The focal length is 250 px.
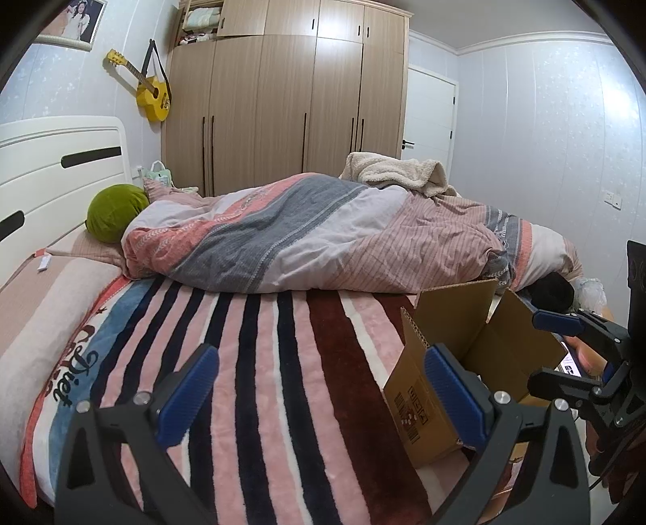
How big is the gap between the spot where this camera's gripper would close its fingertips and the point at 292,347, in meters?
0.291

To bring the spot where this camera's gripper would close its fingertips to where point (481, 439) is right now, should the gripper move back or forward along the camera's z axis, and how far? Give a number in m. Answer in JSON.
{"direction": "back", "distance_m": 0.077}

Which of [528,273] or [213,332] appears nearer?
[213,332]

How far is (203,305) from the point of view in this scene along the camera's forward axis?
1.614 ft

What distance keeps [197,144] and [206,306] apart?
182.8 centimetres

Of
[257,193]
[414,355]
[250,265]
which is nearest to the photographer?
[414,355]

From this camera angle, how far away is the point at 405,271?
538mm

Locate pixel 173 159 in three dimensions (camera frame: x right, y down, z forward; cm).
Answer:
(-127.0, -98.0, 168.2)

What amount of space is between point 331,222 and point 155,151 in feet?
6.107

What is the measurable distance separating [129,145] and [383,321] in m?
1.806

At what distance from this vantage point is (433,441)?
0.196 meters

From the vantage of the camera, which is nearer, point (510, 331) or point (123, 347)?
point (510, 331)

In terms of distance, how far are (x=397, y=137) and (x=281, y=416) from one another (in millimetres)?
2312

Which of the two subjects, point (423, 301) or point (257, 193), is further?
point (257, 193)

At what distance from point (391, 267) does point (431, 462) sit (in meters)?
0.401

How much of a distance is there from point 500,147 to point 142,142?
3.186 metres

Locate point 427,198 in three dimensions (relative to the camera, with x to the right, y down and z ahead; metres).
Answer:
(0.425, -0.300, 0.898)

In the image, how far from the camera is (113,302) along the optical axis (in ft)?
1.438

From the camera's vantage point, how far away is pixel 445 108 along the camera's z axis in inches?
89.01

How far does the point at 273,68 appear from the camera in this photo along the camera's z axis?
1471mm

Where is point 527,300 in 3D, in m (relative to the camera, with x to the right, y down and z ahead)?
(0.609, 0.078, 0.541)

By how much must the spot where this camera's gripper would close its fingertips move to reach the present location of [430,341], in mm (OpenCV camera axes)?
(140, 53, 158)

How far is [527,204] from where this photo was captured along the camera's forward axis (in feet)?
5.287

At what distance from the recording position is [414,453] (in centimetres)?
22.7

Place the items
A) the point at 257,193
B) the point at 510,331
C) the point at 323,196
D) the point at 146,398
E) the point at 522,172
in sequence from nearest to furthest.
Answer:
the point at 146,398
the point at 510,331
the point at 323,196
the point at 257,193
the point at 522,172

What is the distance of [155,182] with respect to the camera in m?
0.628

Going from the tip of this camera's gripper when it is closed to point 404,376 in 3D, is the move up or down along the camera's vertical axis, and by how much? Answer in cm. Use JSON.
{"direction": "down", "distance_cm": 8.7}
